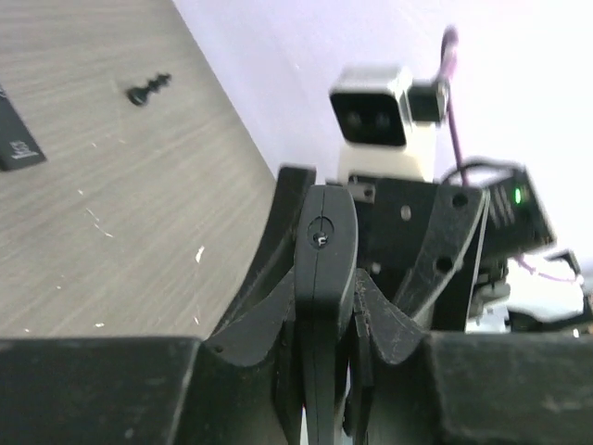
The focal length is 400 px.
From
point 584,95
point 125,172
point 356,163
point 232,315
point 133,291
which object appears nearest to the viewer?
point 232,315

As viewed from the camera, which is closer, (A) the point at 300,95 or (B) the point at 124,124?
(B) the point at 124,124

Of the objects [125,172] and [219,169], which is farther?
[219,169]

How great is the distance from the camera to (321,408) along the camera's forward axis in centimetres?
10.8

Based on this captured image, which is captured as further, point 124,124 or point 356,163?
point 124,124

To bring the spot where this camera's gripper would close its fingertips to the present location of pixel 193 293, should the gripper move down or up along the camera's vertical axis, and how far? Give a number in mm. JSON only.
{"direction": "down", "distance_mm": 70}

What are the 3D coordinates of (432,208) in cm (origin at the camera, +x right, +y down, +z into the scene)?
(7.1, -0.7, 20.4)

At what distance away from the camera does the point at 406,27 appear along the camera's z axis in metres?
0.627

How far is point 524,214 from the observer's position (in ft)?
0.805

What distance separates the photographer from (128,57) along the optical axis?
558 mm

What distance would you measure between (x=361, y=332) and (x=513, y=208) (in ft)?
0.693

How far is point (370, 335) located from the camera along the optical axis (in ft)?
0.264

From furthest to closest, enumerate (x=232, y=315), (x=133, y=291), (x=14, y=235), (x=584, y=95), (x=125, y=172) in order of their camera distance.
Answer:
(x=584, y=95), (x=125, y=172), (x=133, y=291), (x=14, y=235), (x=232, y=315)

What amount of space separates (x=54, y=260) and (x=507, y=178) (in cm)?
39.2

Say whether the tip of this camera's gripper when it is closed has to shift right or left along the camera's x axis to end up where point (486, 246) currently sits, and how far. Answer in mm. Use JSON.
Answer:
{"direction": "right", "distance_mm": 119}

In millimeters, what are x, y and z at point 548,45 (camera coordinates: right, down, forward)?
(391, -274, 582)

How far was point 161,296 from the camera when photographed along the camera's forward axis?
1.556ft

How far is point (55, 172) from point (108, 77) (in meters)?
0.164

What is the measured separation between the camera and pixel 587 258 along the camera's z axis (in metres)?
0.717

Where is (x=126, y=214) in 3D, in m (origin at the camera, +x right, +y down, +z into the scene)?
(-0.192, -0.009, 0.472)

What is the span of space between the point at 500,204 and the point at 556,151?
20.32 inches

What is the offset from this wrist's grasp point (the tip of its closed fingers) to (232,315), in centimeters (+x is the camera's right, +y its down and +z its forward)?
(-4.1, 2.5, 4.4)

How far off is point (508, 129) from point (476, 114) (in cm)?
6.1

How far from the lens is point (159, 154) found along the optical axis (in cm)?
54.8

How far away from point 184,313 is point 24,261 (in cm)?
18.0

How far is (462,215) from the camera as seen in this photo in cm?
18.4

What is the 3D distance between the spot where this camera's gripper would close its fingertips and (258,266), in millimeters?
73
